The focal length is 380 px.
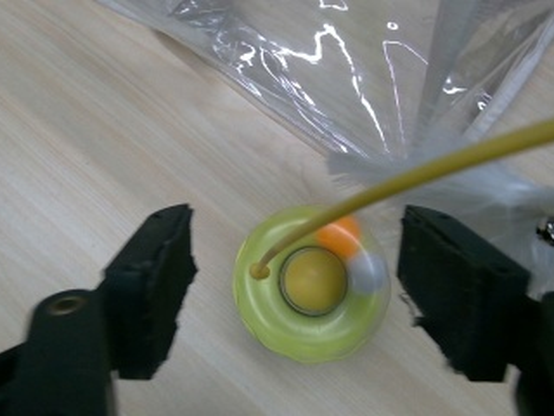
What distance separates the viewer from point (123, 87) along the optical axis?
278 mm

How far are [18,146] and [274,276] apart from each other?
22.2 centimetres

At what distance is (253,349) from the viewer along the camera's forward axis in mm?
250

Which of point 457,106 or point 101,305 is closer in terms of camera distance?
point 101,305

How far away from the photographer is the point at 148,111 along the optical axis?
10.83 inches

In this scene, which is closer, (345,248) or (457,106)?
(345,248)

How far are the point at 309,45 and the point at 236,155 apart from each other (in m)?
0.100

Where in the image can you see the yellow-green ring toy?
(312,285)

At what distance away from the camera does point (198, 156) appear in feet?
0.885

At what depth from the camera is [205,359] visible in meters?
0.249

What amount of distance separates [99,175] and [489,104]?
0.934 ft

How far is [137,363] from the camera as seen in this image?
7.1 centimetres

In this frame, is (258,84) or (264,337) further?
(258,84)

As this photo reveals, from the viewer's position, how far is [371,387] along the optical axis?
0.247 meters

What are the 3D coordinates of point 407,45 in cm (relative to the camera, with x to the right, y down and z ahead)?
(9.6, -12.0, 28.1)

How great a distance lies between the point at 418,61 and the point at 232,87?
0.451 ft

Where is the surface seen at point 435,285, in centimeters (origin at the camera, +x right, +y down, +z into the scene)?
(3.5, 1.7, 8.5)

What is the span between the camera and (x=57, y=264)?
259mm
